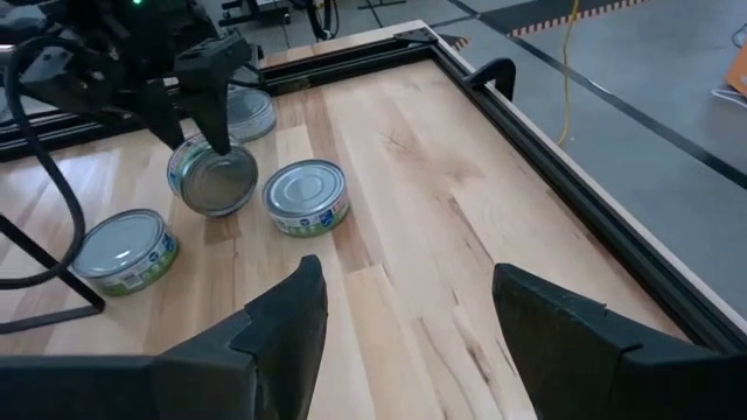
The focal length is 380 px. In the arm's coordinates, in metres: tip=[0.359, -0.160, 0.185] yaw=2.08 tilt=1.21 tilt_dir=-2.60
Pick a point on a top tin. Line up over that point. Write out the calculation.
Top tin: at (305, 187)
Spot straight below the gripper: below the image
Error right in the image ≈ -0.099 m
Error up in the image ≈ 0.237 m
Image right, in the arm's axes = (cos(yaw), sin(yaw)) = (cos(2.08), sin(2.08)) = (-0.487, 0.873)
Image up, in the arm's axes = (-sin(yaw), cos(yaw)) = (-0.873, -0.487)
Move = error right · image right + error up · image up = -0.099 · (-0.487, 0.873) + 0.237 · (-0.873, -0.487) = (-0.159, -0.202) m
New position = tip + move = (0.359, -0.160) + (-0.159, -0.202) = (0.200, -0.362) m
Distance to move = √((-0.159)² + (-0.202)²) = 0.257 m
Lined up before the move (within 0.02 m)? 0.257 ≥ 0.02, so no
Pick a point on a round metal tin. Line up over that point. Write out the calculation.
Round metal tin: at (211, 179)
Spot straight below the gripper: below the image
Error right in the image ≈ -0.194 m
Error up in the image ≈ 0.245 m
Image right, in the arm's axes = (cos(yaw), sin(yaw)) = (cos(2.08), sin(2.08)) = (-0.487, 0.873)
Image up, in the arm's axes = (-sin(yaw), cos(yaw)) = (-0.873, -0.487)
Move = error right · image right + error up · image up = -0.194 · (-0.487, 0.873) + 0.245 · (-0.873, -0.487) = (-0.119, -0.289) m
New position = tip + move = (0.359, -0.160) + (-0.119, -0.289) = (0.240, -0.449) m
Distance to move = √((-0.119)² + (-0.289)²) = 0.313 m
Lined up before the move (within 0.02 m)? 0.313 ≥ 0.02, so no
